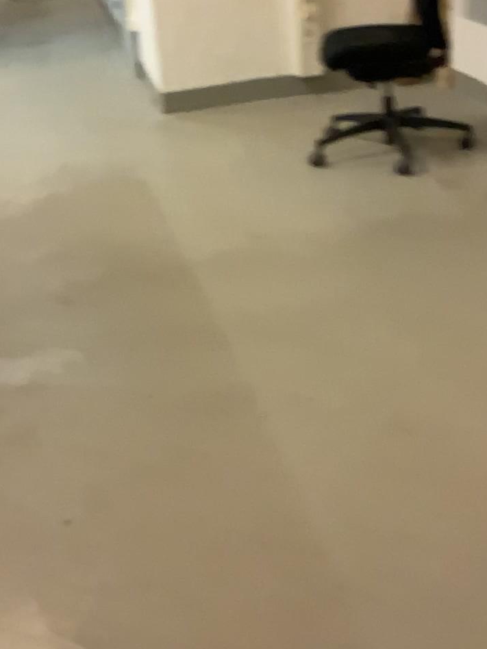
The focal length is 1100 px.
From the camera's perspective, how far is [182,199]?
4389mm

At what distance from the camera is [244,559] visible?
233 cm

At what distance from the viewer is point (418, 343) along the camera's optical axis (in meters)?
3.13

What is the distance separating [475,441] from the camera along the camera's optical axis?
8.71ft

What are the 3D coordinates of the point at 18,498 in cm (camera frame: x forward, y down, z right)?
(259, 40, -52)

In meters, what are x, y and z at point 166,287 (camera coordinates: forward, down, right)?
(3.62, -0.12, -0.25)

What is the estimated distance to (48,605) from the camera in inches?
88.2

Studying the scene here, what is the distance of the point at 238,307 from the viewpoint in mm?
3438

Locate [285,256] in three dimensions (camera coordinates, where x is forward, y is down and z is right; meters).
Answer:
(3.78, -0.23, 0.14)

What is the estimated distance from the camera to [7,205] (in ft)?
14.6

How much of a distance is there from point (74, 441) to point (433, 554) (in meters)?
0.96

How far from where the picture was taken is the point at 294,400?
290 cm

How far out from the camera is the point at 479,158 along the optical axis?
4500mm
